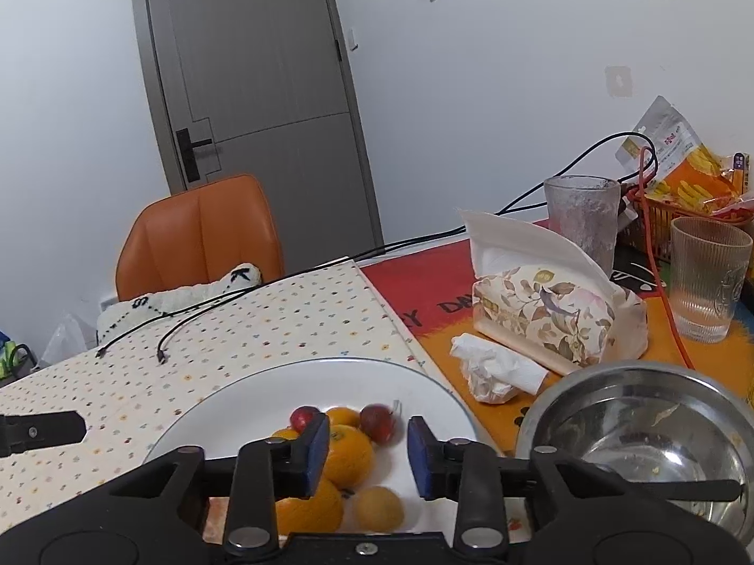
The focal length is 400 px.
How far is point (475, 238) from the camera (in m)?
0.314
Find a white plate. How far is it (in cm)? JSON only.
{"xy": [249, 391], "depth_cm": 28.3}
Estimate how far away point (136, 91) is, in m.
1.258
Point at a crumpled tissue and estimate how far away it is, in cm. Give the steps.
Location: (494, 370)
Opposite edges: (478, 400), (504, 346)
Apparent size = √((504 − 478)² + (400 − 346)²) = 60 px
Real size ≈ 4.2 cm
Depth = focal length × real size ÷ apparent size = 400 × 4.2 ÷ 60 = 28.0 cm
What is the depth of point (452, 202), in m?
1.174
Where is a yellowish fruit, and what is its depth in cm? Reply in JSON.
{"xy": [378, 508], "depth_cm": 18.2}
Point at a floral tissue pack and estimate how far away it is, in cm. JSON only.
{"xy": [547, 301], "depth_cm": 27.5}
